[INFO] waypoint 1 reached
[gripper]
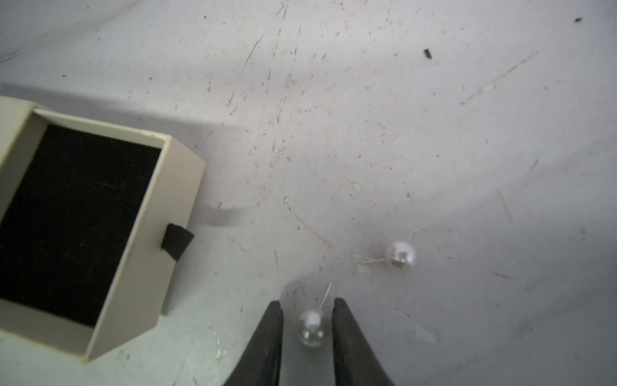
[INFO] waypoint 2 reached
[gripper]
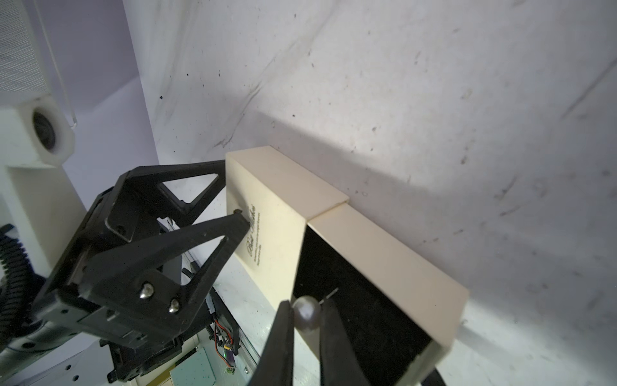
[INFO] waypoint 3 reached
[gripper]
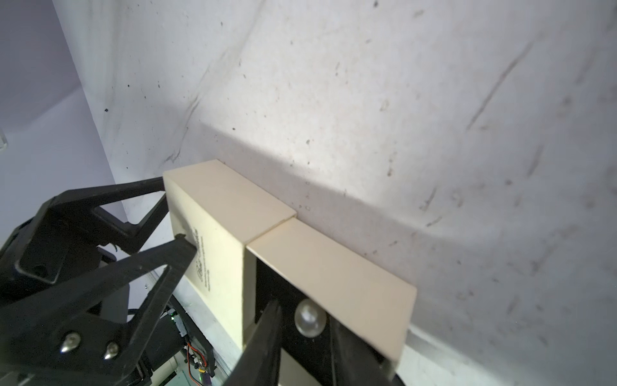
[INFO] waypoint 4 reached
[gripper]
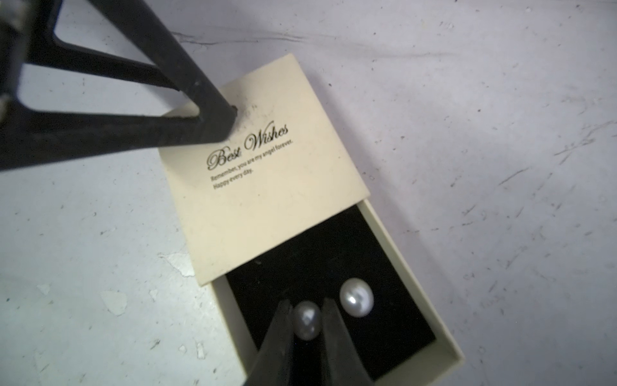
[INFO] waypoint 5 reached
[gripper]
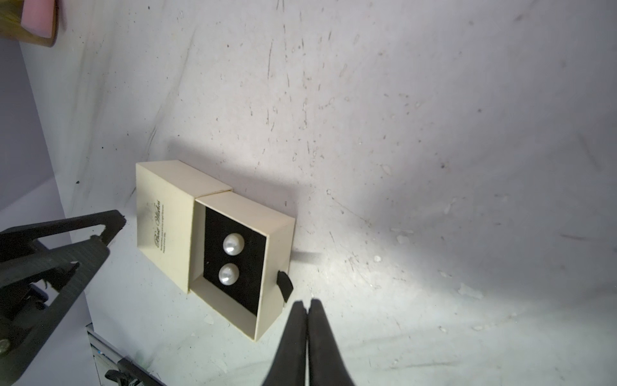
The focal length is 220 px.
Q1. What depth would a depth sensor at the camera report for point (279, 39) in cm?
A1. 13.8 centimetres

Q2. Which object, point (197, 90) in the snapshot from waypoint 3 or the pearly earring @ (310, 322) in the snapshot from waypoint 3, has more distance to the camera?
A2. point (197, 90) in the snapshot from waypoint 3

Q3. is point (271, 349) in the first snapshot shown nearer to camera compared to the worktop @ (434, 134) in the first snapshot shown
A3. yes

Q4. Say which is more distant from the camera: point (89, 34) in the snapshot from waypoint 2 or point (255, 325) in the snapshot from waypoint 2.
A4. point (89, 34) in the snapshot from waypoint 2

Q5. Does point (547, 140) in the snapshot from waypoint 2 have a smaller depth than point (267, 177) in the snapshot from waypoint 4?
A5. yes

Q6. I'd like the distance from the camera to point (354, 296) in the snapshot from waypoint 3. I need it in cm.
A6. 8.0 centimetres

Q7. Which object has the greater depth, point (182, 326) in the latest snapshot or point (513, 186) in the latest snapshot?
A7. point (182, 326) in the latest snapshot

